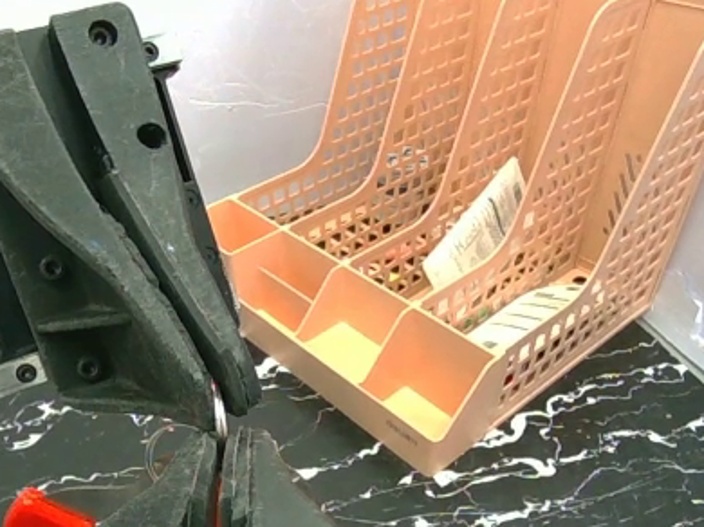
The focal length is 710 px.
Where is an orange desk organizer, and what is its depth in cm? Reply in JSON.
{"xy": [652, 69], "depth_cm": 57.1}
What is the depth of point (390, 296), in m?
0.570
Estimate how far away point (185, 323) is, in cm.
15.6
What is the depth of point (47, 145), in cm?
17.5
